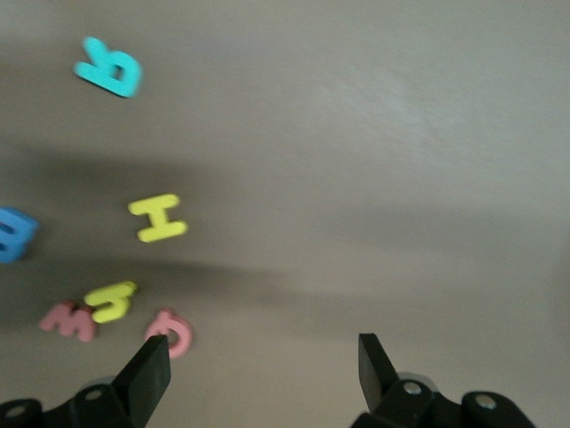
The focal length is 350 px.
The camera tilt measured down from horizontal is 77°.
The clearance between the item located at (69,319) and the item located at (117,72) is 0.149 m.
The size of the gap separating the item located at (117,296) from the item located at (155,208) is 0.033 m.
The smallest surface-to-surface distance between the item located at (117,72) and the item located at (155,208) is 0.065 m.
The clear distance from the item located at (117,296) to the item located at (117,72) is 0.127 m.
